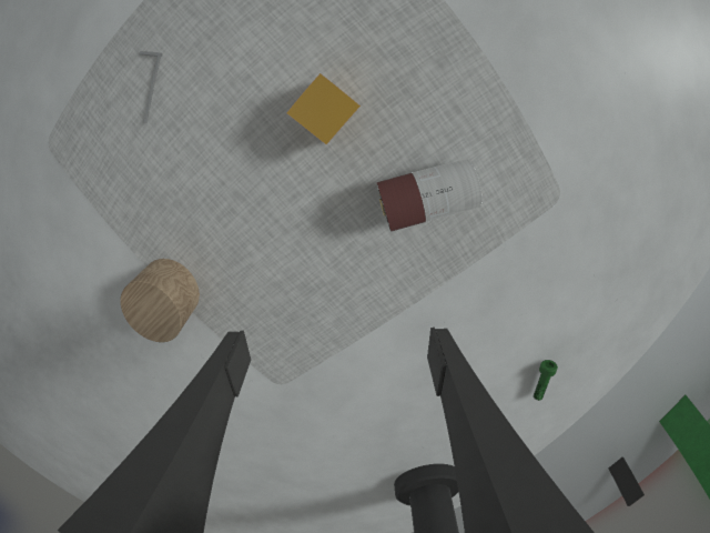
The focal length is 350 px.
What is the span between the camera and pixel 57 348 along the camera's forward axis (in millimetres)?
298

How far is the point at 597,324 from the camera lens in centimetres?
29.0

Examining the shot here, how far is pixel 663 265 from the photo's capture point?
262mm

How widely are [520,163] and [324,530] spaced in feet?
1.98

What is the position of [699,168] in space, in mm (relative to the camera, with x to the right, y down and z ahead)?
(344, -98, 216)

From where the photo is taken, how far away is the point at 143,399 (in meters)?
0.33

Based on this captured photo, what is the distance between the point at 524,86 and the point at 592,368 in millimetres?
306

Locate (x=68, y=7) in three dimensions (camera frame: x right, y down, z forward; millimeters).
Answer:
(-229, -207, 153)

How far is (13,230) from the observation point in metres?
0.23

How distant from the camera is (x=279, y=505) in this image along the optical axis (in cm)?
42.9

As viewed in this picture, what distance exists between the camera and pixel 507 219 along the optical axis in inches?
9.51

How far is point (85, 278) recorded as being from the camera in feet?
0.85

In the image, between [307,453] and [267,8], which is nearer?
[267,8]

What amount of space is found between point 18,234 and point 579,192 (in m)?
0.52

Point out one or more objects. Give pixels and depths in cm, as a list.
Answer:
- hex key (153, 79): 18.9 cm
- bolt (544, 379): 30.0 cm
- cylinder (160, 300): 22.2 cm
- battery (429, 194): 20.1 cm
- block (323, 109): 18.1 cm

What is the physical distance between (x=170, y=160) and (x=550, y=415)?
1.537ft

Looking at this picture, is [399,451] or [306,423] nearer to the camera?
[306,423]

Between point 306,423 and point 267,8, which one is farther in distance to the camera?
point 306,423
